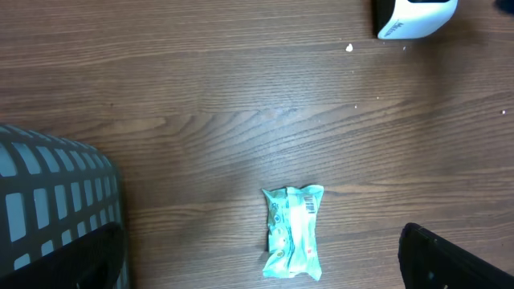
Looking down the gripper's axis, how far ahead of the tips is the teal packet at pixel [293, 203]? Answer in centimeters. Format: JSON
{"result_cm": 21.2}

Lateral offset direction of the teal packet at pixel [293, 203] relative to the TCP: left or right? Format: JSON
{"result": "right"}

